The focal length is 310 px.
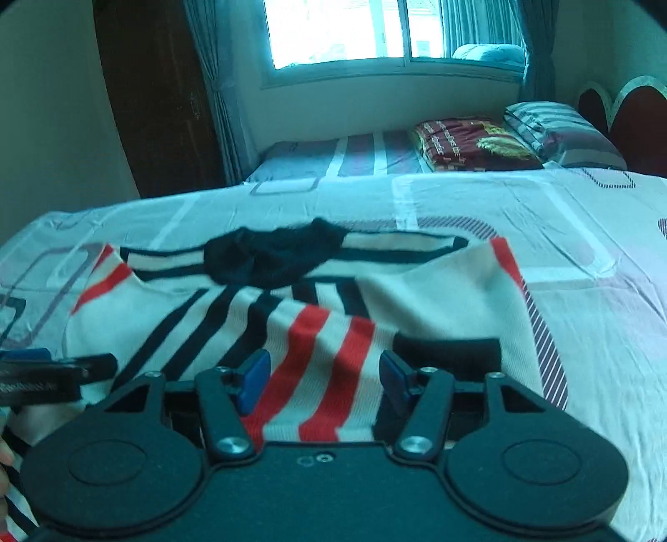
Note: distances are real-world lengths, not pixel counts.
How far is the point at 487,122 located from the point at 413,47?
0.651 m

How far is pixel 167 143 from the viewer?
1762mm

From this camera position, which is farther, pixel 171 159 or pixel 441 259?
pixel 171 159

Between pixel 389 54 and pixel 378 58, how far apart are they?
0.178 metres

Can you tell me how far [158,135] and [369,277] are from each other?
2.168 m

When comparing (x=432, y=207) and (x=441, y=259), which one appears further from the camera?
(x=432, y=207)

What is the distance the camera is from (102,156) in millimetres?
1619

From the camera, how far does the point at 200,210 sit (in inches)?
17.28

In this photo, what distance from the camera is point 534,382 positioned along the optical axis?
6.22 inches

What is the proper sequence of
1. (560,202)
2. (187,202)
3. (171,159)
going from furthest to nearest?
1. (171,159)
2. (187,202)
3. (560,202)

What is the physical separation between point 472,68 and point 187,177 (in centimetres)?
199.6

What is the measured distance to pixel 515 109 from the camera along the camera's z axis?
125.7 centimetres

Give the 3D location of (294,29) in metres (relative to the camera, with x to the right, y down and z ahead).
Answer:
(-0.217, -1.587, 1.432)

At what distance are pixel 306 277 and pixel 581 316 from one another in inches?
9.90

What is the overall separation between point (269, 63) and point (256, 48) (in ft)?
0.429

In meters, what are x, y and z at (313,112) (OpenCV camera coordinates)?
(-0.097, -1.016, 1.619)

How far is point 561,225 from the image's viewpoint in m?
0.295

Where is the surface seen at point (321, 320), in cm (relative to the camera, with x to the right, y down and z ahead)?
(-0.6, 2.5, 21.9)

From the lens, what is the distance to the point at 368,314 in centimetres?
23.3

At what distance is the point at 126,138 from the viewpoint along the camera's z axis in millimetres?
1736

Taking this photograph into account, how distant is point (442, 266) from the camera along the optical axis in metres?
0.250

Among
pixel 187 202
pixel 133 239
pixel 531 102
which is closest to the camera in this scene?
pixel 133 239

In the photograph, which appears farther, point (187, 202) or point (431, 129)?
point (431, 129)
